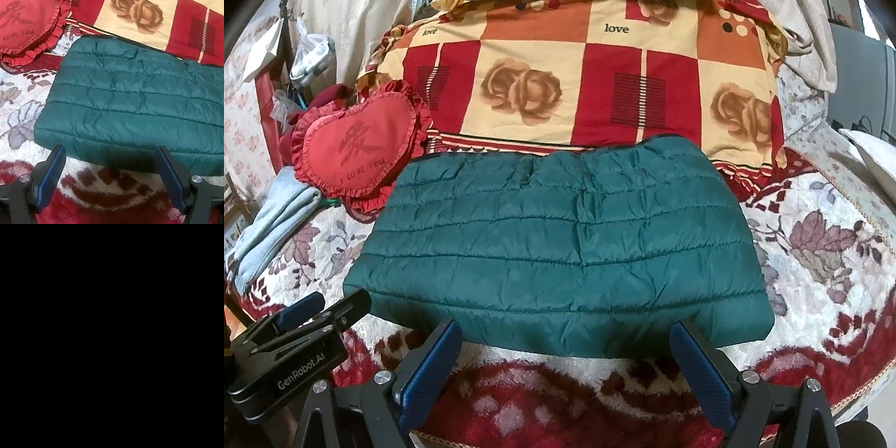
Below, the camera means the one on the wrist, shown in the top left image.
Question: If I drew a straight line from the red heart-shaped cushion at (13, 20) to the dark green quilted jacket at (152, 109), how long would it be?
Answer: 0.529 meters

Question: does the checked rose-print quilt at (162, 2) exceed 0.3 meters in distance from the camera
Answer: yes

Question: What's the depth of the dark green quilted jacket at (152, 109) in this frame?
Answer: 0.197 meters

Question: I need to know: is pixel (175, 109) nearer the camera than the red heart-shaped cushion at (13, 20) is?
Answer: yes

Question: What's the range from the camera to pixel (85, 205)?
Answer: 0.182 meters

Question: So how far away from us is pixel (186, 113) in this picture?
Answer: 0.192 meters

